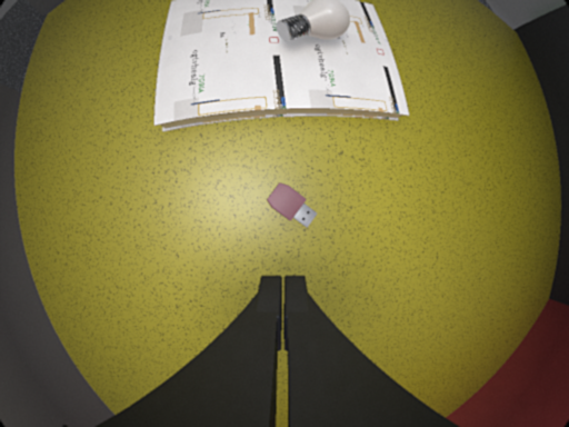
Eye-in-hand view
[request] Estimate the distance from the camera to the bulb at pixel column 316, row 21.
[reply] 0.102 m
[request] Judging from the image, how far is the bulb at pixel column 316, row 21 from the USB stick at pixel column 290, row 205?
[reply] 0.126 m
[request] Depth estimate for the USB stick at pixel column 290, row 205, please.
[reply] 0.143 m
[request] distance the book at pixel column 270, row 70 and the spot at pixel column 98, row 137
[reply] 0.145 m
